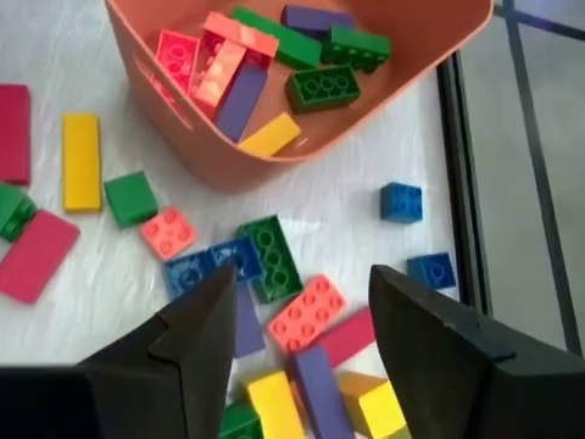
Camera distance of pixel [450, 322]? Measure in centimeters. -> 7.4 cm
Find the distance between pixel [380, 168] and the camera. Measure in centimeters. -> 39.4 cm
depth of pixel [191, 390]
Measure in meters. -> 0.064 m
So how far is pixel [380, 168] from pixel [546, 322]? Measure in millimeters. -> 1456 mm
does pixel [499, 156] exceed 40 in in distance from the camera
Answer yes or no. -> yes
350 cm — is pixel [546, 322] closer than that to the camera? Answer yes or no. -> yes
